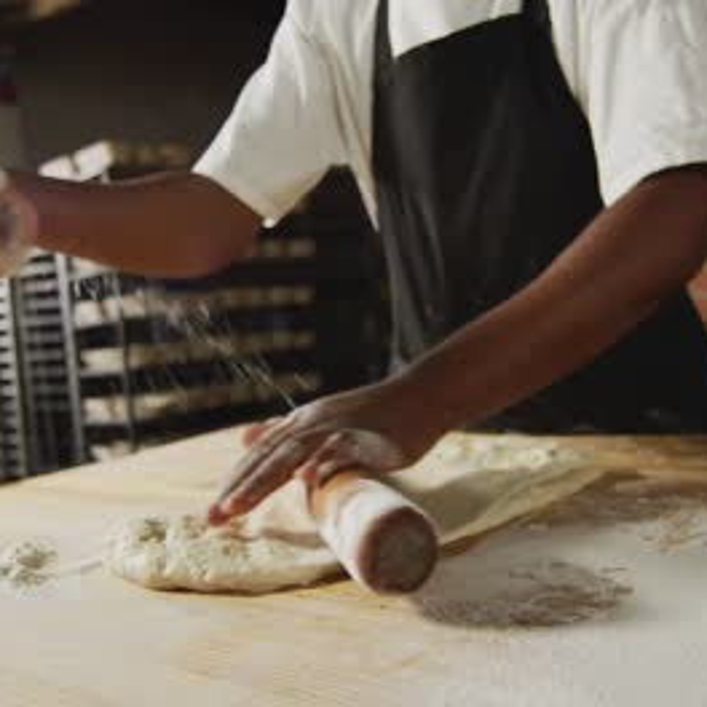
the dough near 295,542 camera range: 115.3 centimeters
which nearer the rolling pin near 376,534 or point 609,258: the rolling pin near 376,534
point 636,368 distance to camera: 161.0 centimeters
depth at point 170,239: 161.3 centimeters
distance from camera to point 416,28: 162.2 centimeters
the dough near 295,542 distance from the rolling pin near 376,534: 22.0 centimeters
